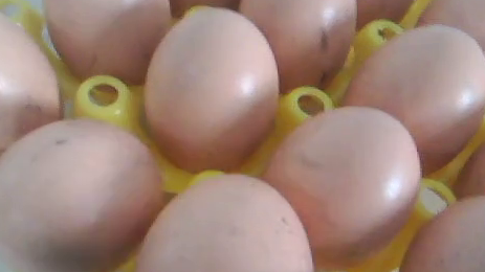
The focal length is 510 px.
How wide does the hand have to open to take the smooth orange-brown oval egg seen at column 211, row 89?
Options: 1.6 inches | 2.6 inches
1.6 inches

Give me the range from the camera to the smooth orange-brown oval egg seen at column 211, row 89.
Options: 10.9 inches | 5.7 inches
5.7 inches

